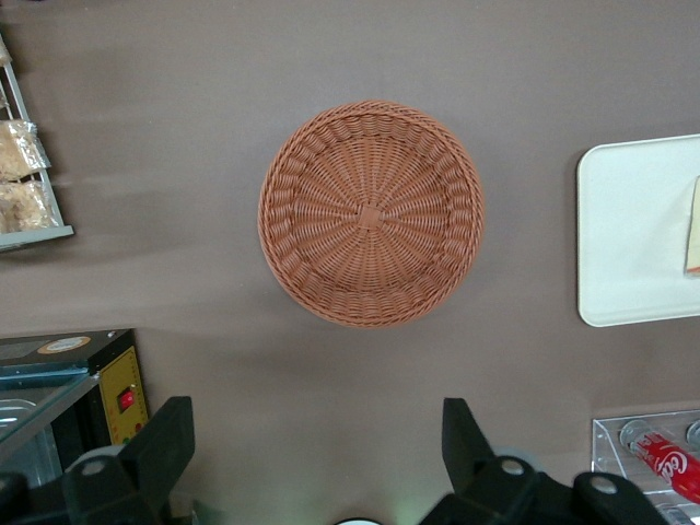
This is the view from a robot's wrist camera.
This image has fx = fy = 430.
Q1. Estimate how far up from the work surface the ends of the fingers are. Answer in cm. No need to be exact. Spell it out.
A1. forty-five centimetres

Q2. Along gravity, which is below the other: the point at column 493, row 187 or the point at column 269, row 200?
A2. the point at column 493, row 187

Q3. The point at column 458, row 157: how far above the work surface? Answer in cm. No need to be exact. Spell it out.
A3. six centimetres

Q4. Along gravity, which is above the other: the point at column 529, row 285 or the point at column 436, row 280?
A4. the point at column 436, row 280

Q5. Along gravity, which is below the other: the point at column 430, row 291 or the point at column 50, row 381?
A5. the point at column 430, row 291

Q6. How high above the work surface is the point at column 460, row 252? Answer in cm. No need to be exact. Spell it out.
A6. five centimetres

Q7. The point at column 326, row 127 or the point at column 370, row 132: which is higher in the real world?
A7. the point at column 326, row 127

